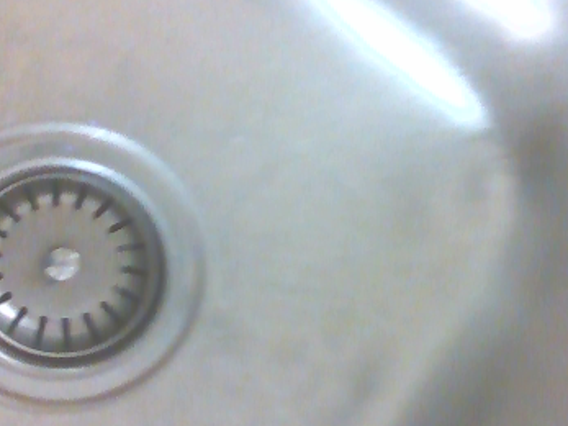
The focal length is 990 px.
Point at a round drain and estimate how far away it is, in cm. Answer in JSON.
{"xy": [76, 248], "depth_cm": 41.2}
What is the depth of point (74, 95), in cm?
40.5
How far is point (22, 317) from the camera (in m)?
0.408
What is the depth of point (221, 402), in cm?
42.9
